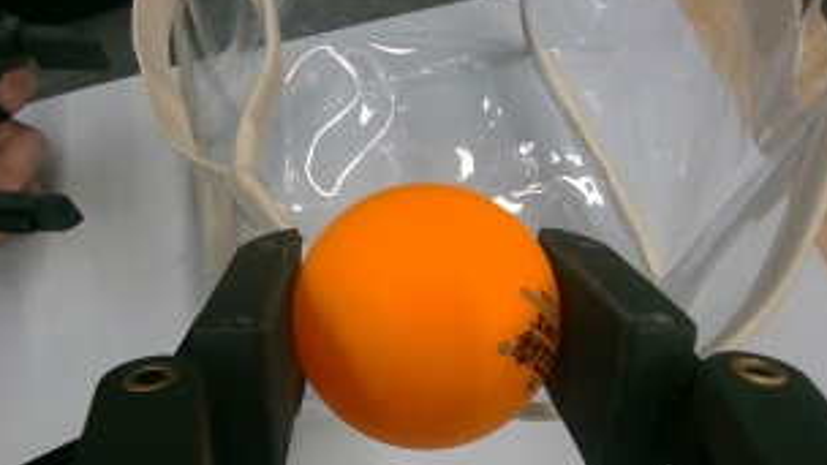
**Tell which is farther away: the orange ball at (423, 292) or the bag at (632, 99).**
the bag

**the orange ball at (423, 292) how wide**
~42 mm

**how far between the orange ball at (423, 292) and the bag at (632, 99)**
~352 mm

